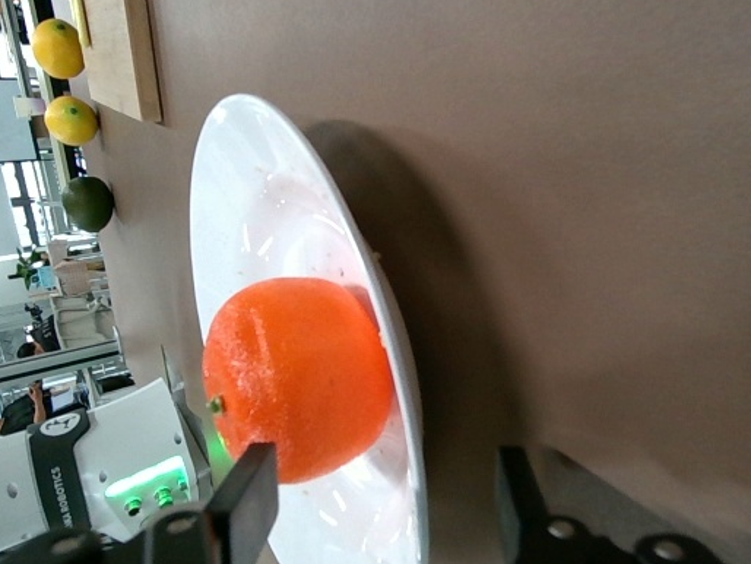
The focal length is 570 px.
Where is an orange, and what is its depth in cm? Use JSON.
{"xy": [294, 366], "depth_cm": 17.4}
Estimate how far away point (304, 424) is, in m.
0.17
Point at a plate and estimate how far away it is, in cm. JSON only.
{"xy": [271, 216], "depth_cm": 25.4}
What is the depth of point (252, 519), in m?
0.14
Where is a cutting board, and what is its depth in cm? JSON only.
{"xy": [119, 59], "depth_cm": 48.8}
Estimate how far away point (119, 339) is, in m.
1.19
